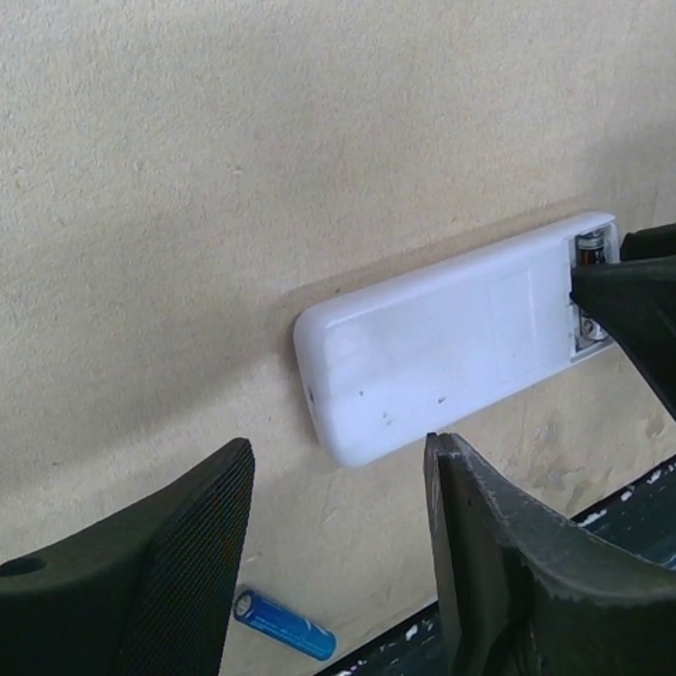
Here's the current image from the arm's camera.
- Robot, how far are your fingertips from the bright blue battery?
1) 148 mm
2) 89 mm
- 2
